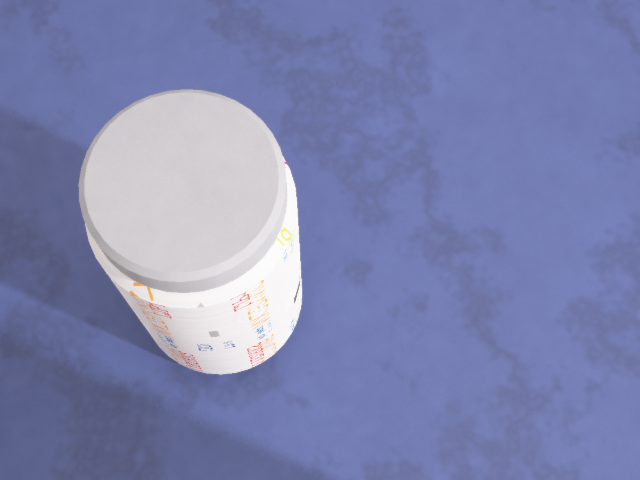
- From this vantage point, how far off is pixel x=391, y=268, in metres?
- 0.385 m
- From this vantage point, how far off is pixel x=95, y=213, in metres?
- 0.260 m
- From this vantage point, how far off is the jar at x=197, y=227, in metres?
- 0.259 m
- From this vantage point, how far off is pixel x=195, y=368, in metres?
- 0.360 m
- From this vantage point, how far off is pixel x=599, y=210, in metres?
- 0.393 m
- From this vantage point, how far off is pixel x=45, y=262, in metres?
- 0.385 m
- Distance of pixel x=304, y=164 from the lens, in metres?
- 0.399 m
